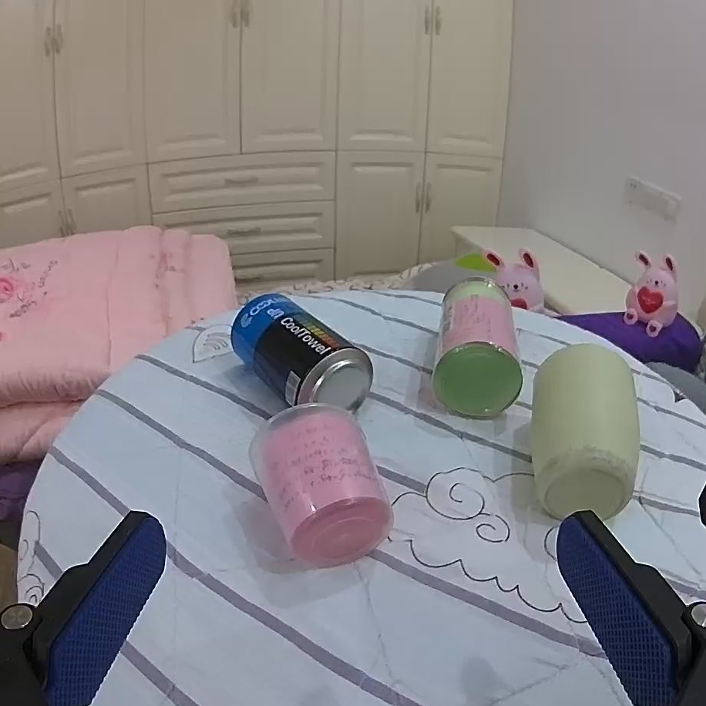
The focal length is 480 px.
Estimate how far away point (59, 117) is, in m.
1.448
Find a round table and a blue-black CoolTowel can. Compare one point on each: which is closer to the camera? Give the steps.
Round table: at (338, 704), depth ≈ 17.1 cm
Blue-black CoolTowel can: at (299, 361), depth ≈ 31.9 cm
Depths: 17.1 < 31.9
Closer: round table
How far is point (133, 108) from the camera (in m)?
1.533
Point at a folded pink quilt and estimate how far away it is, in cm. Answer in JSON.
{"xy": [44, 351], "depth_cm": 71.5}
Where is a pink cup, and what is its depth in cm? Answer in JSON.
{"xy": [324, 490], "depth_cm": 22.1}
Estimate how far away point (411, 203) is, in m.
2.061
